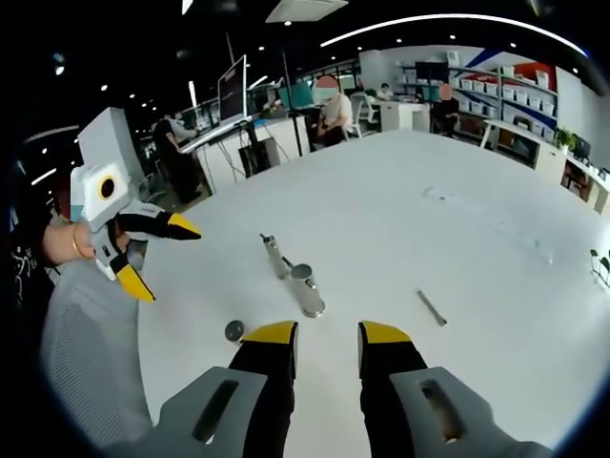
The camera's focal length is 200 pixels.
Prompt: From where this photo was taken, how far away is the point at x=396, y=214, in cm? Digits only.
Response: 32.6

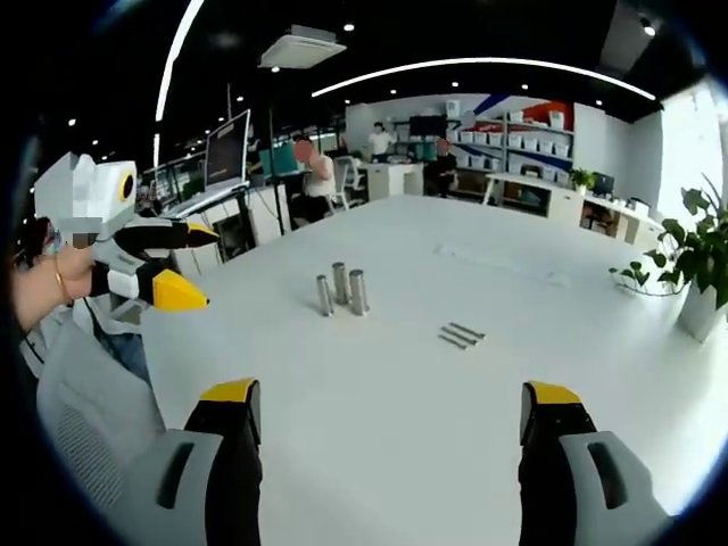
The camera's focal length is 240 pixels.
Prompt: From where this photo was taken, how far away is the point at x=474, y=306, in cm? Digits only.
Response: 34.9

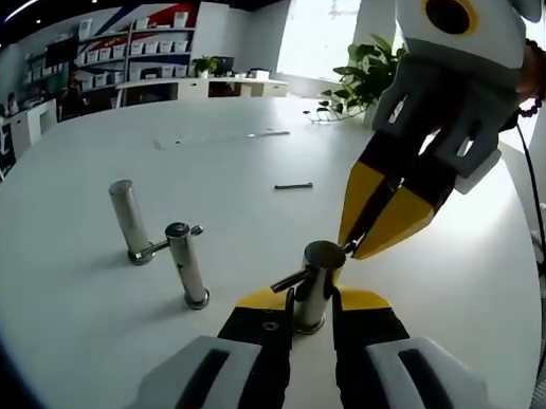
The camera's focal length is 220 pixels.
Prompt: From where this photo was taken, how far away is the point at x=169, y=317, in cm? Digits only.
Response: 12.5

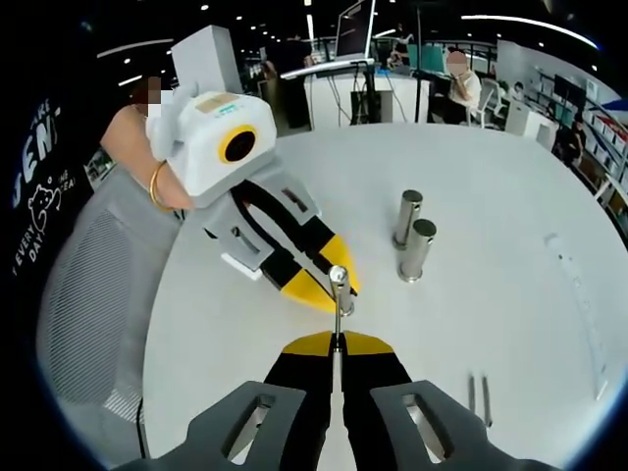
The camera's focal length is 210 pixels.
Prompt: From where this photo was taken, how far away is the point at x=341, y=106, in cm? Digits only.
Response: 161.1

